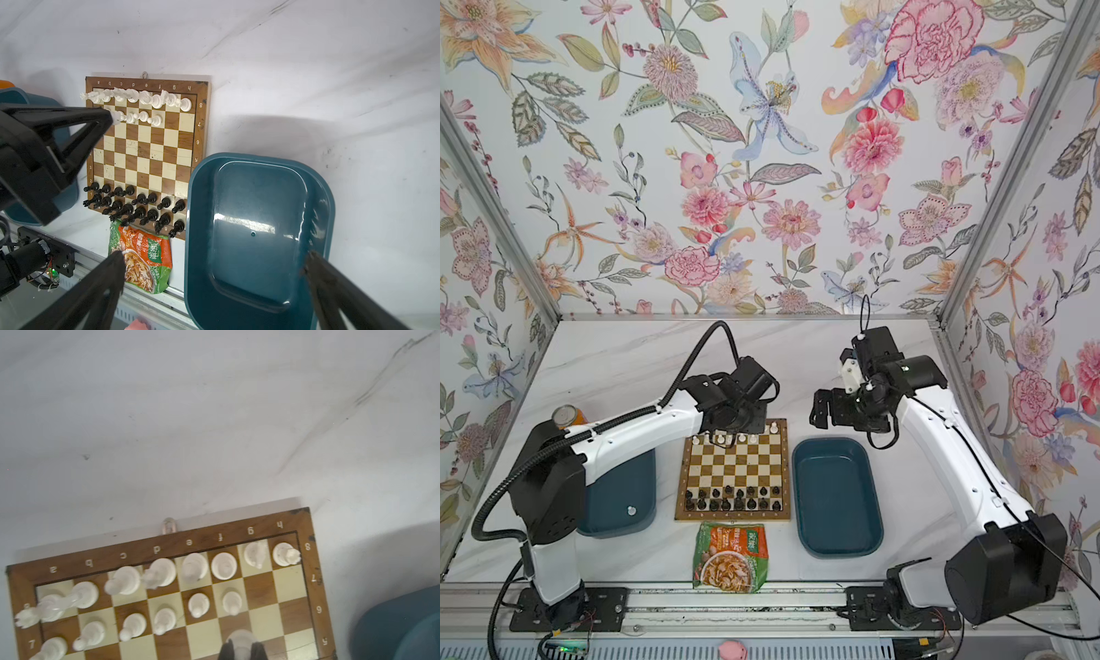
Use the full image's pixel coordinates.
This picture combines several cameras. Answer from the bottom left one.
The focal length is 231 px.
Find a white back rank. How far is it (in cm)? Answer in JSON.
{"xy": [223, 565], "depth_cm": 18.2}
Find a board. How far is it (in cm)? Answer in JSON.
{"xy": [146, 658], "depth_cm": 17.8}
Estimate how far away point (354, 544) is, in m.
0.220
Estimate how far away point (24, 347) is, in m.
0.193
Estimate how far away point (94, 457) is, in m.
0.195
